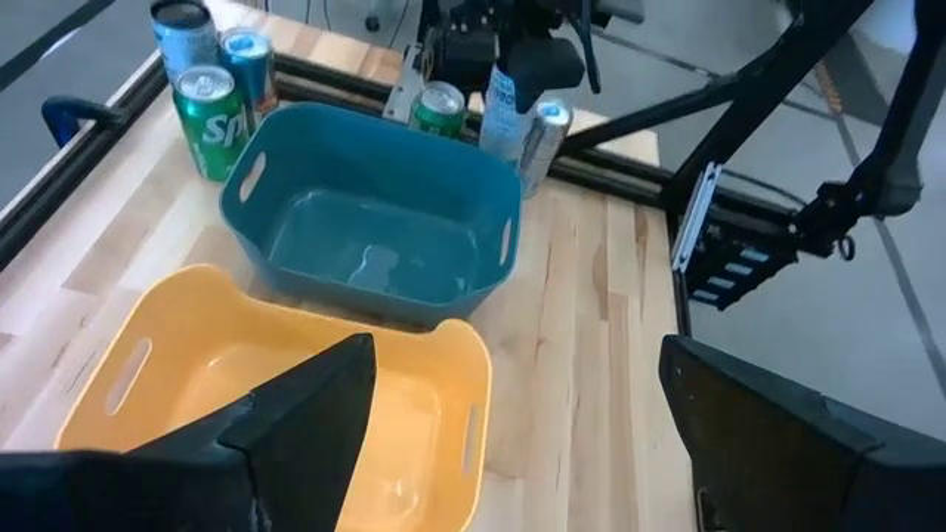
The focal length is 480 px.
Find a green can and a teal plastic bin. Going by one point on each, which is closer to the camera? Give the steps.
Green can: at (209, 98), depth: about 47.3 cm
Teal plastic bin: at (370, 206), depth: about 59.1 cm
Comparison: 47.3 < 59.1
Closer: green can
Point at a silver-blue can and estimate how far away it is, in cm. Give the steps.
Position in the image: (195, 36)
Edges: (159, 43), (215, 25)
Span in pixels = sqrt((215 - 159)^2 + (43 - 25)^2) = 59 px
Actual span: about 5.7 cm
Depth = focal length * actual span / span in pixels = 480 * 5.7 / 59 = 46.4 cm
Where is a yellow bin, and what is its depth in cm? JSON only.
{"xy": [204, 342], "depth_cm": 43.9}
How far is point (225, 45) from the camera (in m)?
0.507
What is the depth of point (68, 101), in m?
0.531
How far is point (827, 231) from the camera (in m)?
0.724
